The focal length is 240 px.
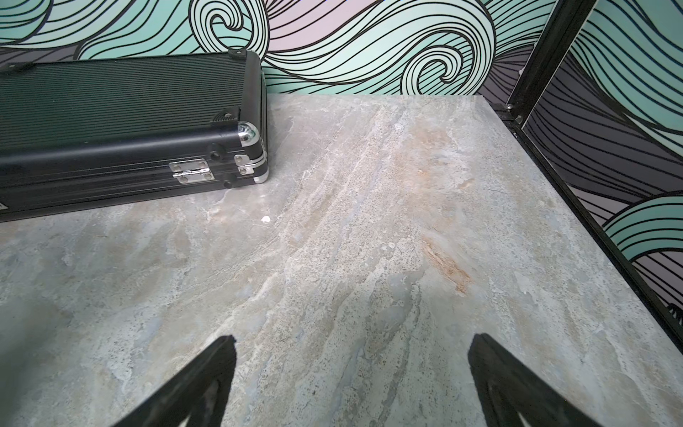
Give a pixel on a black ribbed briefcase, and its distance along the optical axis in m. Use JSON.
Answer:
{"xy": [122, 122], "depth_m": 0.220}

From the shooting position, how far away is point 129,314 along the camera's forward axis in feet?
0.579

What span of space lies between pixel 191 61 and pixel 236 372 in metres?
0.341

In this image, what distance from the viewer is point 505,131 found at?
1.153 feet

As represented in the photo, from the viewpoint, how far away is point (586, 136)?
0.310 m

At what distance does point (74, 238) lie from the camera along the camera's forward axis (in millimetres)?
213

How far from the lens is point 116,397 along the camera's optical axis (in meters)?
0.146

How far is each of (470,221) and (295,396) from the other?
21.1 centimetres

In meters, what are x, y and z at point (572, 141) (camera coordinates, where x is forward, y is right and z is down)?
(0.329, 0.308, -0.089)

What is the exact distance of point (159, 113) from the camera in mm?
232

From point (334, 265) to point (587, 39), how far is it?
43.0 cm

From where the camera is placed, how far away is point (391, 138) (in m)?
0.333

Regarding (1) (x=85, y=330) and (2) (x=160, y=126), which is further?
(2) (x=160, y=126)

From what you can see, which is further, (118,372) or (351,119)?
(351,119)

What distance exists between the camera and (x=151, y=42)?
363mm

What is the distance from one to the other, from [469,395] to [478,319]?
0.051 metres

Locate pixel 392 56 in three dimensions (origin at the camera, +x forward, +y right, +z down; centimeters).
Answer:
(38.5, 7.2, -23.2)
